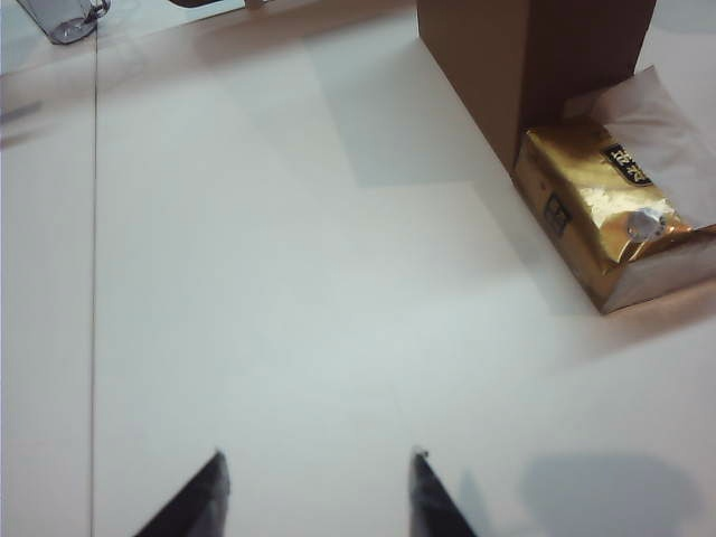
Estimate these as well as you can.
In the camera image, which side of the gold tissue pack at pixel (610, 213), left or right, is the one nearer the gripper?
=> Left
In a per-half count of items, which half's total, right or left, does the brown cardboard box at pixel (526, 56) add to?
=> Right
